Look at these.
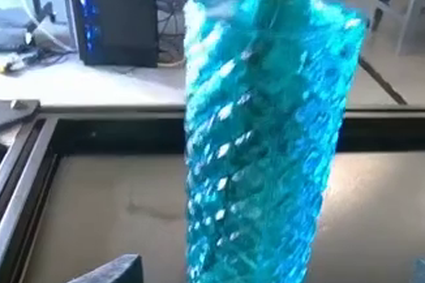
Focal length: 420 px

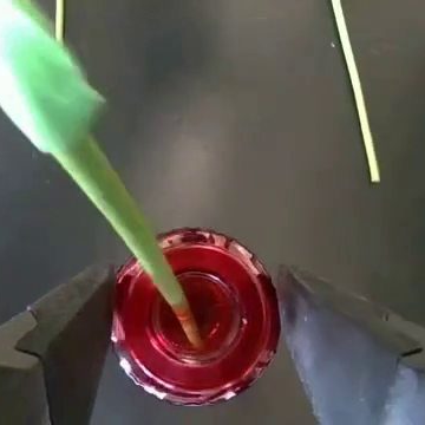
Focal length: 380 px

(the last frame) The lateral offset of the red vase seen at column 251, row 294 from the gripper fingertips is 0.5 in right.
